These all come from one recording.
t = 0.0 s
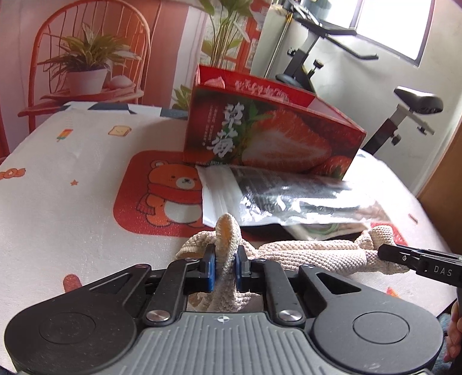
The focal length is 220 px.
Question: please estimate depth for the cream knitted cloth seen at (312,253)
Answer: 17 cm

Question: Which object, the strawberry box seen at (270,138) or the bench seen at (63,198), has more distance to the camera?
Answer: The strawberry box

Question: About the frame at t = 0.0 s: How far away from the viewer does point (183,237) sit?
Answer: 24 cm

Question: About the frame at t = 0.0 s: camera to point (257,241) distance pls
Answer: 26 cm

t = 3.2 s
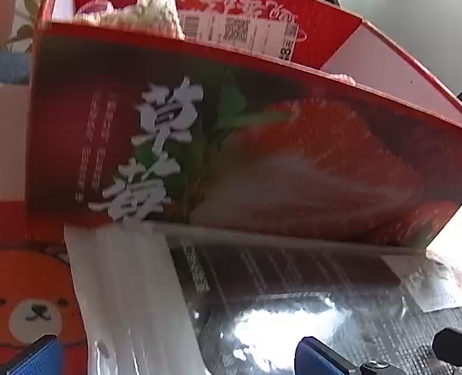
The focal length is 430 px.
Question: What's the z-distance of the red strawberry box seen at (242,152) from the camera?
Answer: 21 cm

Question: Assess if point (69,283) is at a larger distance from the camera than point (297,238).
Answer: Nope

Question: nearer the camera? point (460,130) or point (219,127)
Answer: Point (219,127)

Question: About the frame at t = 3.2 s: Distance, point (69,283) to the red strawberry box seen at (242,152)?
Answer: 11 cm

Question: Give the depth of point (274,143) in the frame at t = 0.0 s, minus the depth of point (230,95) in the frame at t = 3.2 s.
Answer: 16 cm

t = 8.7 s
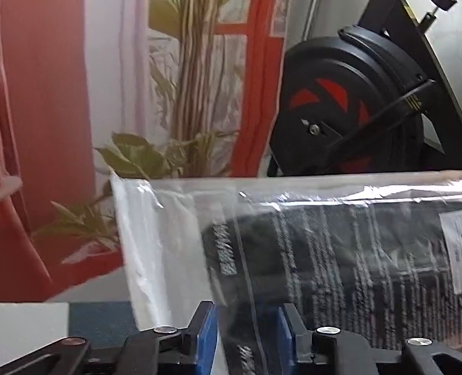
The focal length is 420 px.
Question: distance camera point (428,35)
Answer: 103 cm

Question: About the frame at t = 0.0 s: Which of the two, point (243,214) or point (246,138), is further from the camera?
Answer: Point (246,138)

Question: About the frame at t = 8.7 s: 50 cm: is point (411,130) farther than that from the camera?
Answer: Yep

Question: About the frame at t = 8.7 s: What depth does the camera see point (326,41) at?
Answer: 96 cm

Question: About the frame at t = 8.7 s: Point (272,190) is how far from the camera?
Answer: 23 cm

